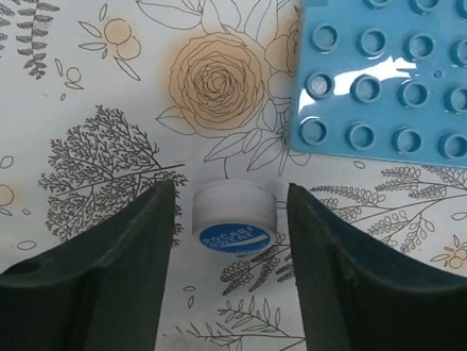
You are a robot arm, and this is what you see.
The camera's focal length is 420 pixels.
Input: How wide is the white bottle cap near 235,211, so I know how far to open the claw?
Output: 1.1 in
Input: Where along the depth axis is the white bottle cap near 235,211, counting from the camera?
Output: 5.4 in
